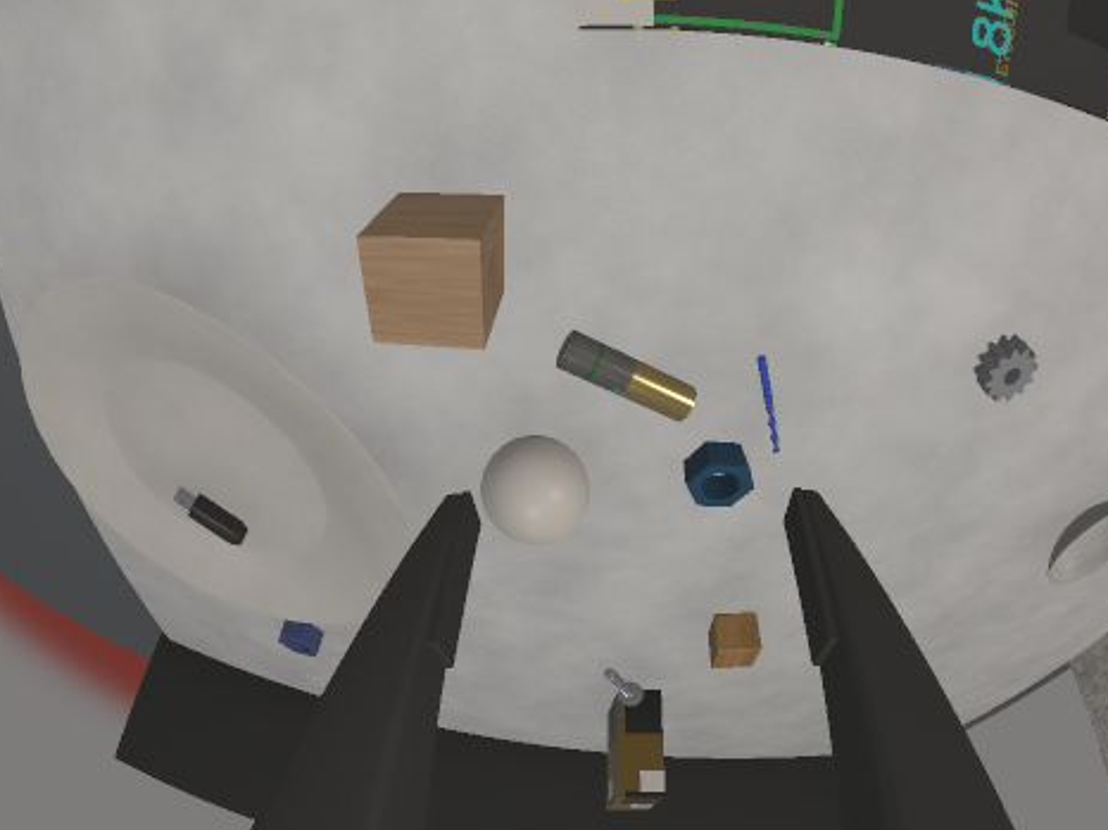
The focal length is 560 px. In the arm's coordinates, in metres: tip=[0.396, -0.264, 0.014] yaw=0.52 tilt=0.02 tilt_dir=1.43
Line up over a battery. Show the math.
Battery: pixel (626, 376)
Where the gripper would land: (627, 331)
Offset right in the image ≈ -0.001 m
Offset up in the image ≈ -0.010 m
Image right, in the arm's axes = (cos(yaw), sin(yaw)) = (cos(0.52), sin(0.52)) = (0.868, 0.497)
Image up, in the arm's axes = (-sin(yaw), cos(yaw)) = (-0.497, 0.868)
Move = offset right · image right + offset up · image up = -0.001 · (0.868, 0.497) + (-0.010) · (-0.497, 0.868) = (0.004, -0.009) m
Target = tip + move = (0.396, -0.264) + (0.004, -0.009) = (0.400, -0.273) m
Length of the move = √(0.004² + (-0.009)²) = 0.010 m
Lined up to begin with (within 0.02 m)? 0.010 < 0.02, so yes
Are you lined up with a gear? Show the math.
Gear: pixel (1002, 362)
Where the gripper would land: (627, 331)
Offset right in the image ≈ 0.150 m
Offset up in the image ≈ -0.006 m
Image right, in the arm's axes = (cos(yaw), sin(yaw)) = (cos(0.52), sin(0.52)) = (0.868, 0.497)
Image up, in the arm's axes = (-sin(yaw), cos(yaw)) = (-0.497, 0.868)
Move = offset right · image right + offset up · image up = 0.150 · (0.868, 0.497) + (-0.006) · (-0.497, 0.868) = (0.133, 0.069) m
Target = tip + move = (0.396, -0.264) + (0.133, 0.069) = (0.529, -0.195) m
Length of the move = √(0.133² + 0.069²) = 0.150 m
Lined up (within 0.02 m)? 0.150 ≥ 0.02, so no
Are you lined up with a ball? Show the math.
Ball: pixel (536, 491)
Where the gripper would land: (627, 331)
Offset right in the image ≈ -0.034 m
Offset up in the image ≈ -0.043 m
Image right, in the arm's axes = (cos(yaw), sin(yaw)) = (cos(0.52), sin(0.52)) = (0.868, 0.497)
Image up, in the arm's axes = (-sin(yaw), cos(yaw)) = (-0.497, 0.868)
Move = offset right · image right + offset up · image up = -0.034 · (0.868, 0.497) + (-0.043) · (-0.497, 0.868) = (-0.008, -0.054) m
Target = tip + move = (0.396, -0.264) + (-0.008, -0.054) = (0.388, -0.318) m
Length of the move = √((-0.008)² + (-0.054)²) = 0.055 m
Lined up (within 0.02 m)? 0.055 ≥ 0.02, so no
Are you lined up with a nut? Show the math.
Nut: pixel (719, 486)
Where the gripper would land: (627, 331)
Offset right in the image ≈ 0.038 m
Offset up in the image ≈ -0.076 m
Image right, in the arm's axes = (cos(yaw), sin(yaw)) = (cos(0.52), sin(0.52)) = (0.868, 0.497)
Image up, in the arm's axes = (-sin(yaw), cos(yaw)) = (-0.497, 0.868)
Move = offset right · image right + offset up · image up = 0.038 · (0.868, 0.497) + (-0.076) · (-0.497, 0.868) = (0.071, -0.047) m
Target = tip + move = (0.396, -0.264) + (0.071, -0.047) = (0.467, -0.311) m
Length of the move = √(0.071² + (-0.047)²) = 0.085 m
Lined up (within 0.02 m)? 0.085 ≥ 0.02, so no
